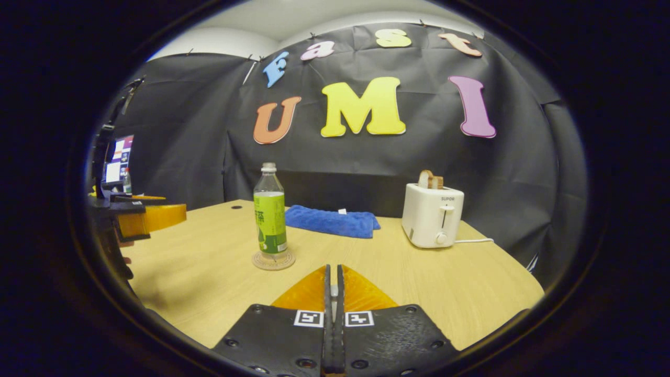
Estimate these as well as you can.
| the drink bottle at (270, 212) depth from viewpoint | 28.4 centimeters. |
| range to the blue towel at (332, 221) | 54.3 centimeters. |
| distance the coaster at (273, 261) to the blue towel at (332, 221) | 27.9 centimeters. |
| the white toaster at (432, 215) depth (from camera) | 33.8 centimeters. |
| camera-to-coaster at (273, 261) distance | 29.4 centimeters. |
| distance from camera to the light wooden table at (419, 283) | 22.5 centimeters. |
